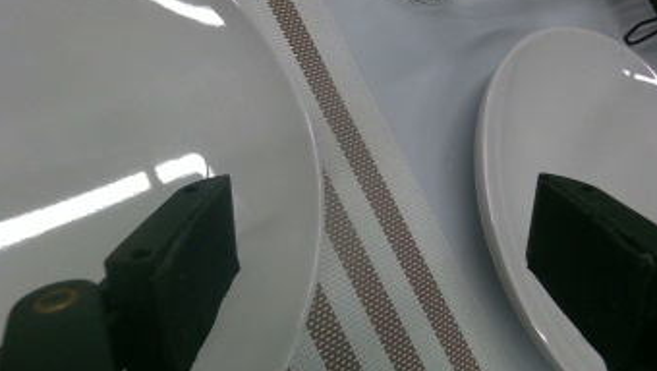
Operator: So is the small plate located at (x=78, y=116) further from the camera than 10 cm, would you say? True or false?
Robot: True
Operator: I need to know which of point (x=271, y=85) and the large plate located at (x=588, y=136) is farther from the camera.
Robot: The large plate located at (x=588, y=136)
Operator: What distance separates point (x=428, y=85) from the camera?
Robot: 20.1 cm
Operator: Distance of point (x=422, y=310) from the lens?
Robot: 16.7 cm
Operator: Less than 6.6 cm from the camera: is that where point (x=381, y=263) is? True or false?
Robot: False
